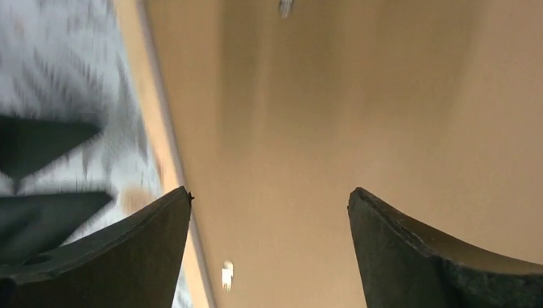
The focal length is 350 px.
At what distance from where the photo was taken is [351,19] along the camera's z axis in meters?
0.182

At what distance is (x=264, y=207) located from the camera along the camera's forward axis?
0.248 meters

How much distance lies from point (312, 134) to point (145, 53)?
117 millimetres

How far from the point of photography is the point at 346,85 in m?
0.197

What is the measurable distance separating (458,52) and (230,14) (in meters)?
0.124

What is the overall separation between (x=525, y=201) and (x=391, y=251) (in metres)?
0.147

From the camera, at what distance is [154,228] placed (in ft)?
0.343

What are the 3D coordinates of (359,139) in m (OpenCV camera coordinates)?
(0.052, -0.008, 0.208)

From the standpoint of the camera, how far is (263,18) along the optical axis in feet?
0.639

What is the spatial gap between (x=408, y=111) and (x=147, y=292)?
159 mm

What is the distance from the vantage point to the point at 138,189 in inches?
10.86

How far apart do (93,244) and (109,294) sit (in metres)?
0.014

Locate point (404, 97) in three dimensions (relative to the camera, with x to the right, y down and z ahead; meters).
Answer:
(0.073, -0.031, 0.191)

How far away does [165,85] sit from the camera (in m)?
0.230

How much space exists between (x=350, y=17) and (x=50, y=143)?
216mm

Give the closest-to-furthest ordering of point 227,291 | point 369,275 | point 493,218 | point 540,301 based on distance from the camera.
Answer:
point 540,301
point 369,275
point 493,218
point 227,291

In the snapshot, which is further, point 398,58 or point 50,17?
point 50,17

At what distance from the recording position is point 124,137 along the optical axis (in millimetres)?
258

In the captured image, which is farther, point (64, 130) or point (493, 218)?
point (64, 130)

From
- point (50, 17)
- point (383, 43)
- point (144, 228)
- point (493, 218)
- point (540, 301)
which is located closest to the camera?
point (540, 301)

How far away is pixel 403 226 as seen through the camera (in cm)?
9.6

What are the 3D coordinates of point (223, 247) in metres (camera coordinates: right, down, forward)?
(-0.038, 0.074, 0.276)

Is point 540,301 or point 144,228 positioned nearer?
point 540,301
